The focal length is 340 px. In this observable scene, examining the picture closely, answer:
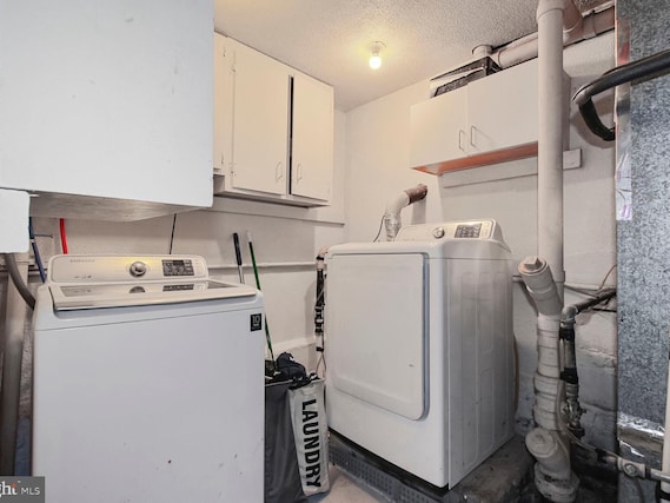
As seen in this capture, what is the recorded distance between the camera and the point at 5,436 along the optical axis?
4.74 feet

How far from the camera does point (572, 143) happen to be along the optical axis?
1.96m

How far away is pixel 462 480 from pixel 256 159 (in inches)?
85.6

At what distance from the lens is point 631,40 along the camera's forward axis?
0.98 metres

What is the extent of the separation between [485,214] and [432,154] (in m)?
0.57

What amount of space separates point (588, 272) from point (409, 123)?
170cm

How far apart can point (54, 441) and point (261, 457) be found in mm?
707

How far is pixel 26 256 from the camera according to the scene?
1657 millimetres

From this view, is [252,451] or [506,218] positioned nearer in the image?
[252,451]

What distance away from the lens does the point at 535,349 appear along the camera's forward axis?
2099mm

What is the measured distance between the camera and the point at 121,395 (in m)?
1.04

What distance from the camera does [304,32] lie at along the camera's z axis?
2.14m

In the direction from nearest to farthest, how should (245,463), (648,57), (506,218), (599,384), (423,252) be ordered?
(648,57) → (245,463) → (423,252) → (599,384) → (506,218)

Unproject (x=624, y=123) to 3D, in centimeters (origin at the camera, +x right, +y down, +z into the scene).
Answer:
(87, -38, 99)

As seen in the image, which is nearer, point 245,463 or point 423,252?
point 245,463

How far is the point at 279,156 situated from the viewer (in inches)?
95.1

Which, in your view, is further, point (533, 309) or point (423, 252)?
point (533, 309)

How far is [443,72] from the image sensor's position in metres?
2.43

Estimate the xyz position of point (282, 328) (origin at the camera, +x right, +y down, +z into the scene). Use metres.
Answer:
(-0.44, 0.63, 2.79)

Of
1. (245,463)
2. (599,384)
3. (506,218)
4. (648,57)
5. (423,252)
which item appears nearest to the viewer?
(648,57)

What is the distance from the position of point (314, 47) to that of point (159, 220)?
1560mm

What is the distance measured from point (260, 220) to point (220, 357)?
5.29ft

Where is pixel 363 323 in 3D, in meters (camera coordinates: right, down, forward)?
(0.15, 0.39, 1.81)
